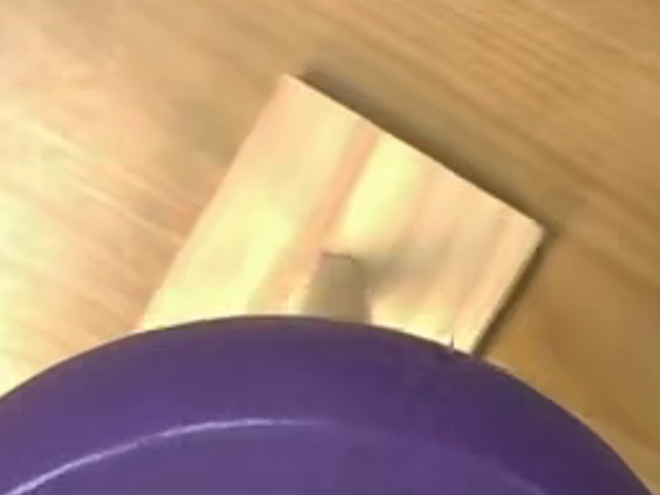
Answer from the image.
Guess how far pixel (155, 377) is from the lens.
73 millimeters.
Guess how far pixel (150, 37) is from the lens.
294 millimeters.
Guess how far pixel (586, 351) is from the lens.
298 millimeters.
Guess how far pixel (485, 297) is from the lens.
279 millimeters.
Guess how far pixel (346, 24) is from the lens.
293 millimeters.
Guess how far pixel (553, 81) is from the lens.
293 millimeters.
